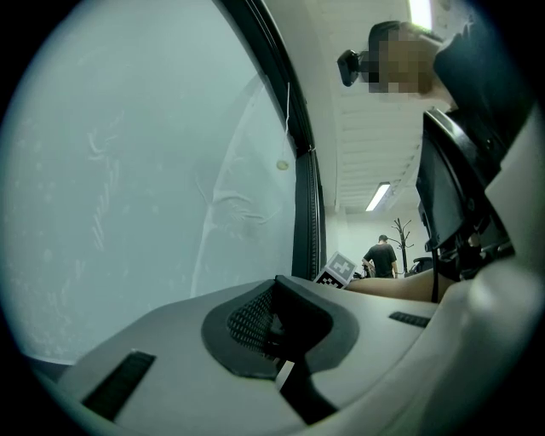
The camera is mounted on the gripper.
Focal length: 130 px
<question>Pick the farther one: pixel (x=169, y=189) or pixel (x=221, y=115). Format: JSON</question>
<answer>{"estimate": "pixel (x=221, y=115)"}</answer>
<question>Estimate the camera's range to pixel (x=210, y=271). (in cm) Format: JSON</question>
<answer>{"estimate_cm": 13.6}</answer>
<question>how far away is pixel (x=221, y=115) from pixel (x=169, y=189)
(in cm) Format: JSON</question>
<answer>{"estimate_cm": 14.8}</answer>
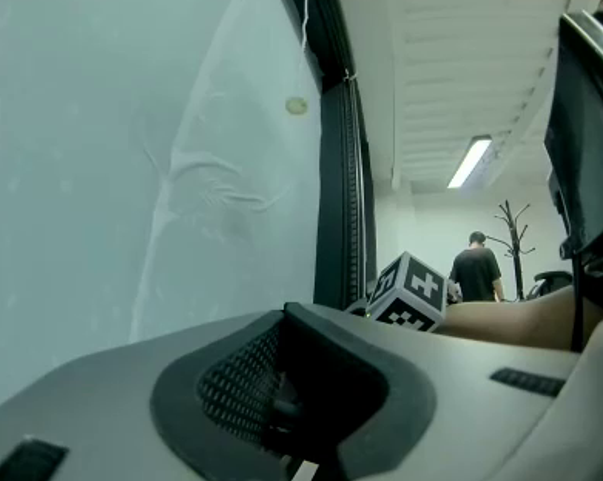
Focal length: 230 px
<question>Pick the farther one: pixel (x=427, y=182) or pixel (x=303, y=187). Format: JSON</question>
<answer>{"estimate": "pixel (x=427, y=182)"}</answer>
<question>Estimate the camera's range to pixel (x=178, y=23). (in cm) Format: JSON</question>
<answer>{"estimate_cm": 11.7}</answer>
<question>how far away is pixel (x=427, y=182) from pixel (x=424, y=227)
(in cm) Format: JSON</question>
<answer>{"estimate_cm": 70.7}</answer>
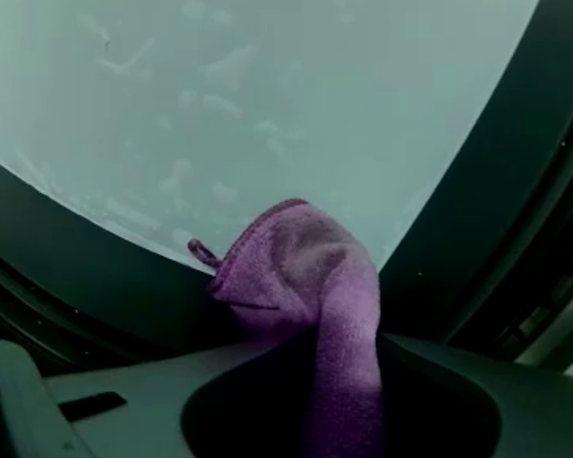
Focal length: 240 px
<question>Estimate the camera's range to the cloth at (x=310, y=283). (in cm) Format: JSON</question>
<answer>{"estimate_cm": 10.8}</answer>
<question>how far away is the cloth at (x=310, y=283) from pixel (x=330, y=286)
(in cm) Format: JSON</question>
<answer>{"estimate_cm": 1.1}</answer>
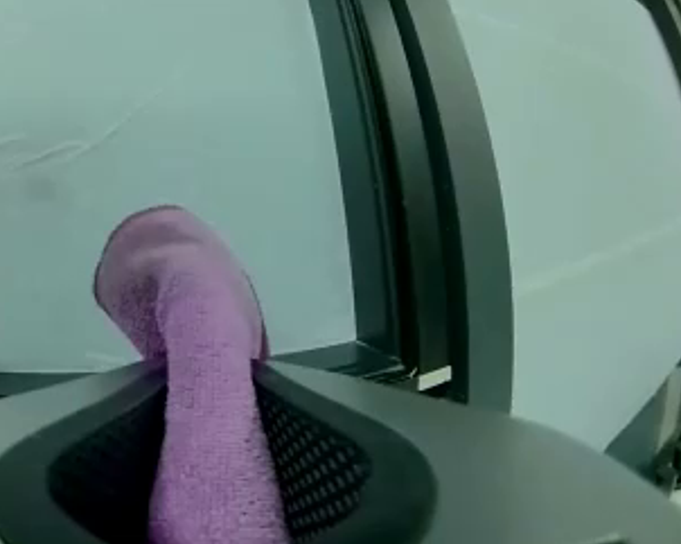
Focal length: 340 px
<question>Estimate the camera's range to pixel (x=361, y=125). (in cm) Format: JSON</question>
<answer>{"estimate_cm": 28.5}</answer>
<question>how far away is pixel (x=25, y=73) from pixel (x=461, y=299)
(in cm) Format: JSON</question>
<answer>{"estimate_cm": 44.4}</answer>
